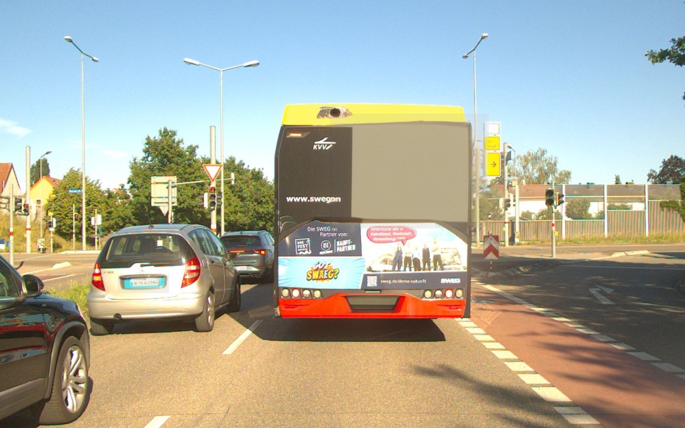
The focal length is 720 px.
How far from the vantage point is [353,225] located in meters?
9.02

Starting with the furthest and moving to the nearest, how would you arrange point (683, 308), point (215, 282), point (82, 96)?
point (82, 96) > point (683, 308) > point (215, 282)

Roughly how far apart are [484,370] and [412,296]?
1.64m

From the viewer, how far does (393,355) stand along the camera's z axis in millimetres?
8629

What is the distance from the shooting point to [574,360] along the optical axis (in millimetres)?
8243

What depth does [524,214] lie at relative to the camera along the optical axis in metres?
65.1

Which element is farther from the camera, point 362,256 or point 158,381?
point 362,256

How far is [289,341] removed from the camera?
9.71 meters

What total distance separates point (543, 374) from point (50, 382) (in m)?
4.77

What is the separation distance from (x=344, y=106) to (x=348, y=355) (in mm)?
2980

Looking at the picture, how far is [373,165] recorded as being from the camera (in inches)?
358

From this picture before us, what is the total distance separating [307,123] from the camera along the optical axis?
913cm

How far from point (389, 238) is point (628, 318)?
5477 millimetres

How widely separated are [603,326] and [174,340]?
261 inches

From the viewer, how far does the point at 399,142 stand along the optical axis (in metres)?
8.97

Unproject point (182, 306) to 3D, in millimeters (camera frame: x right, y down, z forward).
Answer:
(-2300, 1269, 10384)

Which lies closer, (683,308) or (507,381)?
(507,381)

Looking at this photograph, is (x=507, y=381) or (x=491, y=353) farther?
(x=491, y=353)

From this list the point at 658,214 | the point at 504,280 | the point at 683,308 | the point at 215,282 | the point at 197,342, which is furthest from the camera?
the point at 658,214

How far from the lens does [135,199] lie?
81.0 metres

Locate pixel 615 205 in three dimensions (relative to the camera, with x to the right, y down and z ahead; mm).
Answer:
(25011, -801, 64638)

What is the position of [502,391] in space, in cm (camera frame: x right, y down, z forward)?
(153, 162, 677)

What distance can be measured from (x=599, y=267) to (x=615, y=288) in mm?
8006
